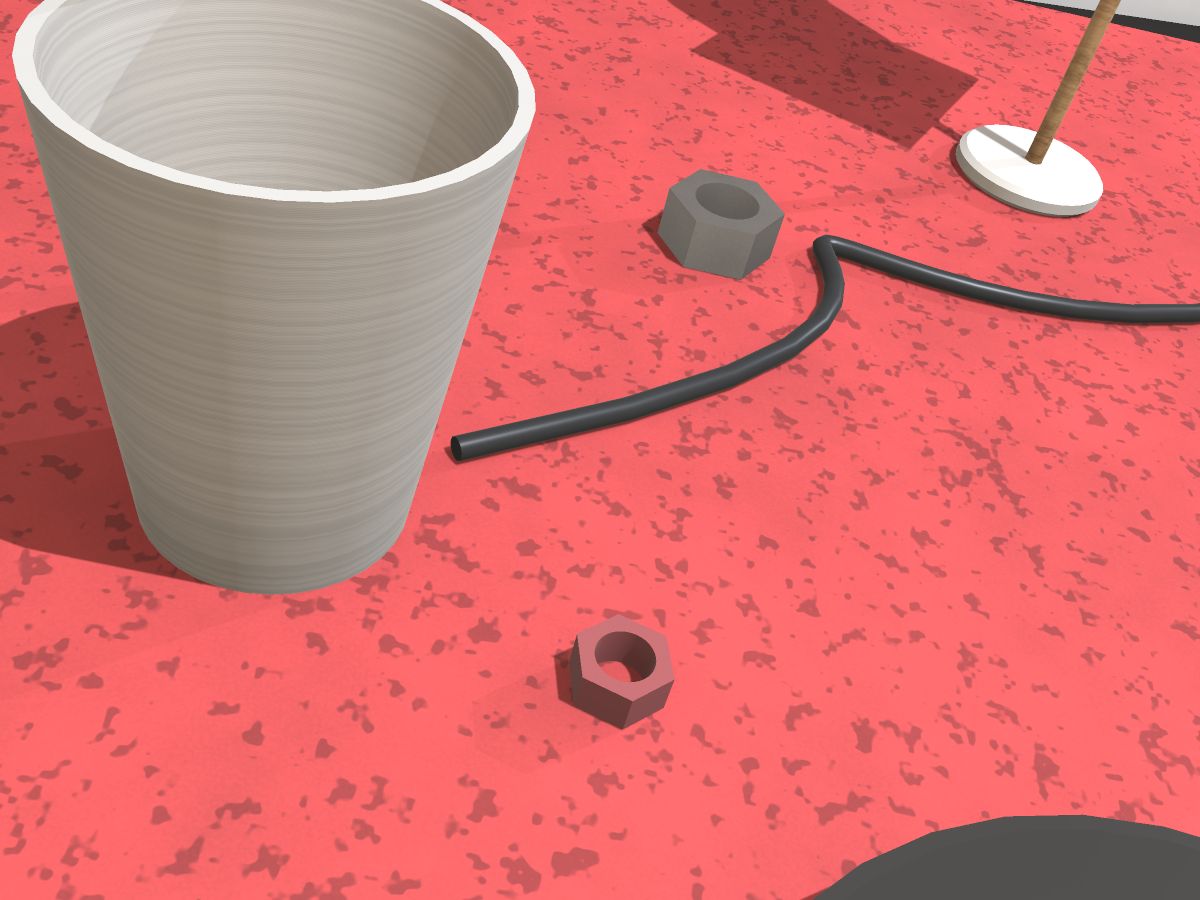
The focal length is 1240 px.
Question: Depth-wise, the spot at x=362, y=269 or the spot at x=501, y=580: which comes first?
Answer: the spot at x=362, y=269

Question: Estimate the distance from the camera to the spot at x=58, y=66.
Answer: roughly 214 millimetres

Question: the depth at the nut at x=628, y=651?
Answer: roughly 264 millimetres

Question: I need to know: is the cup at x=269, y=295 nearer the camera than the spot at x=1171, y=217 is? (Y/N)
Answer: Y

Question: If I'm looking through this camera, how far away is the spot at x=362, y=387?
Answer: roughly 221 millimetres

